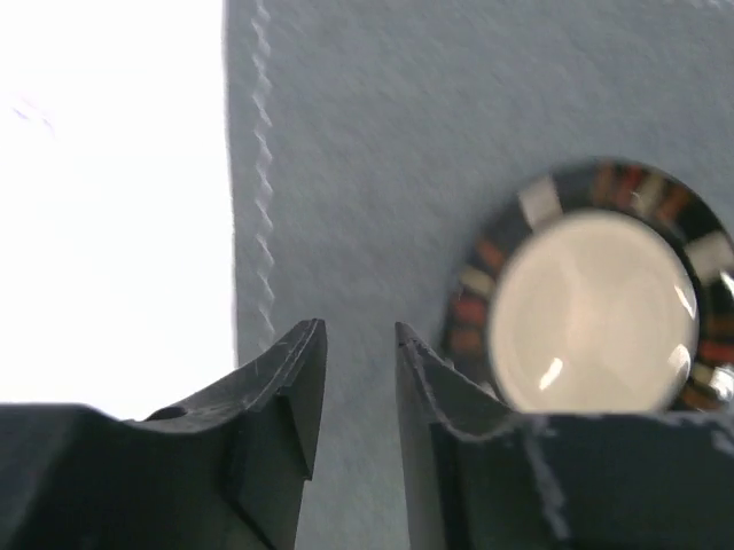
### In terms of depth, which comes first from the camera: point <396, 461> or point <283, 502>? Answer in a sentence.
Pretty sure it's point <283, 502>.

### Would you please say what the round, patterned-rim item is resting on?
It is resting on a grey surface.

### Give the depth of the plate at <591, 303> relative to the camera. Report lengths in metres. Tell me briefly.
Looks like 0.307 m.

### How far do you reckon point <353, 473> is from the plate at <591, 303> (metres)? Answer in a sentence.
I get 0.198 m.

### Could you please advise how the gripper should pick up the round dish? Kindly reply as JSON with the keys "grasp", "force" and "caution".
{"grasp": "pinch the rim with one finger on each side of the edge", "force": "gentle but firm", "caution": "keep it level and avoid knocking it, as it may be breakable"}

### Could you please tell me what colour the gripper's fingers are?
The gripper's fingers are black.

### depth of point <337, 250>
Report lengths in metres. Tell me briefly.
Estimated at 0.281 m.

